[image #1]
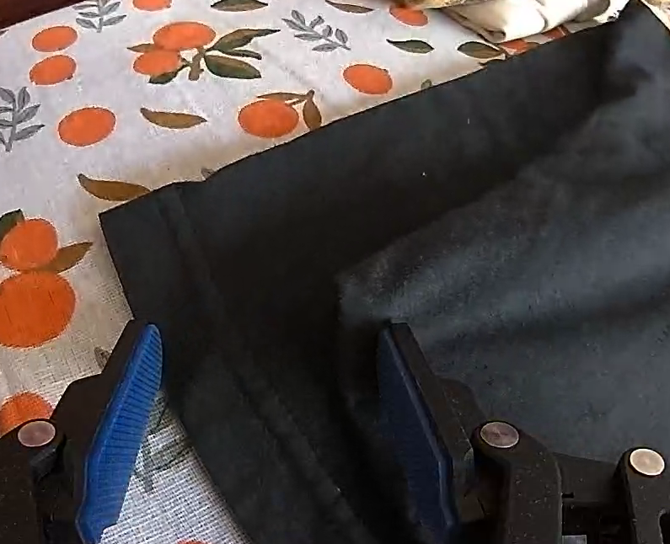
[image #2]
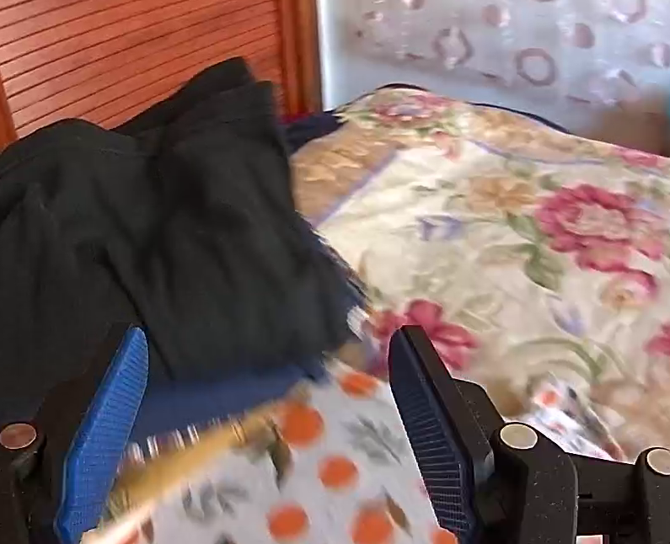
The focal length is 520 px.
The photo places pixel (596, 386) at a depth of 0.571m.
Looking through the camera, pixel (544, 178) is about 0.960m away.
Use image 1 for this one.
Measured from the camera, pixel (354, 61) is 0.213m away.
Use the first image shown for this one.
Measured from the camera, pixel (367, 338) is 0.130m away.
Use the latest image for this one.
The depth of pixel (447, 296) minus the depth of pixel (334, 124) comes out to -0.345m.
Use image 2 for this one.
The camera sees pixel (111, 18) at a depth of 0.685m.
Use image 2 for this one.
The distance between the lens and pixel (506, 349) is 0.630m.
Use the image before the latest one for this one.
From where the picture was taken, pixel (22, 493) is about 0.061m away.
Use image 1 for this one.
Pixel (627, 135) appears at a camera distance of 0.192m.
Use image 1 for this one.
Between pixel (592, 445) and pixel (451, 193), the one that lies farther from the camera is pixel (451, 193).
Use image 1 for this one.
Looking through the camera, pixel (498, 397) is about 0.132m away.
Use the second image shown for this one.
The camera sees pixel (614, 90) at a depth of 1.488m.
